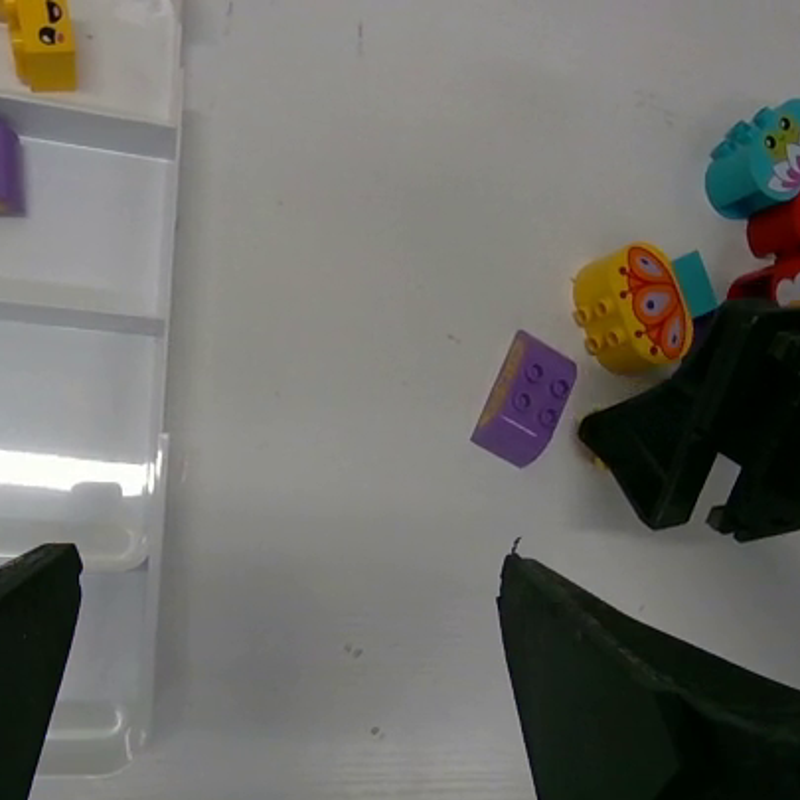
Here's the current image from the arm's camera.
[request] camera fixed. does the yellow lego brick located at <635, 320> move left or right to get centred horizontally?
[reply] left
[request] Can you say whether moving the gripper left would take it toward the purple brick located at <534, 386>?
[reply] no
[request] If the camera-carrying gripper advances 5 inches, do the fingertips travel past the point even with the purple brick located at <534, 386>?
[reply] no
